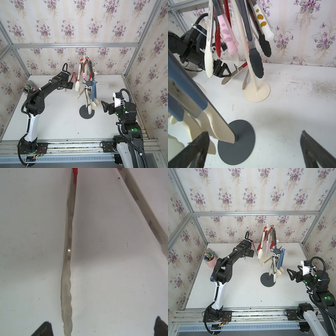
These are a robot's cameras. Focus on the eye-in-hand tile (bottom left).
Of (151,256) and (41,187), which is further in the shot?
(41,187)

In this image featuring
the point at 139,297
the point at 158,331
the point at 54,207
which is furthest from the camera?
the point at 54,207

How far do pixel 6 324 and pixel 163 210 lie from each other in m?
0.23

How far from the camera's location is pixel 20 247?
0.19 meters

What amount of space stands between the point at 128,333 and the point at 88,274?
0.08 meters

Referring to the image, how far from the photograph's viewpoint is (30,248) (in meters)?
0.18

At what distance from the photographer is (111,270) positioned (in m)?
0.17

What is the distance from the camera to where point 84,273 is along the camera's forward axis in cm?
17.5

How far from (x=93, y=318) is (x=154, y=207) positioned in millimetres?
153

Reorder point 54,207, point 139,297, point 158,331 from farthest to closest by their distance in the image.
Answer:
point 54,207 > point 139,297 > point 158,331

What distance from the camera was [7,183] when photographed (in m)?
0.20

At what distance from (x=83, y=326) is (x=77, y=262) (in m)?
0.07

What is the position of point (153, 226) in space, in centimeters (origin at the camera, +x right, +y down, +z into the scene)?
(8.8, -3.0, 16.2)

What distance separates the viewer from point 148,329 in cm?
16.0

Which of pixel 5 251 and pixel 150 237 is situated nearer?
pixel 150 237

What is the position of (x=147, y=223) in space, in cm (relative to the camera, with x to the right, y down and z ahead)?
(8.2, -3.5, 16.8)

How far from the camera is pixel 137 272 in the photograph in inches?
6.54

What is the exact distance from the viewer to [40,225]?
0.609ft

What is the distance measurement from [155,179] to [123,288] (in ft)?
0.46

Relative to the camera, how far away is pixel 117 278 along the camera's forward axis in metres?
0.17

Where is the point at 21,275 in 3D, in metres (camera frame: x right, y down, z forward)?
(-0.075, 0.027, 0.184)

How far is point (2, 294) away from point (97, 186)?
0.568ft

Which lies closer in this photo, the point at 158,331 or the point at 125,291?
the point at 158,331
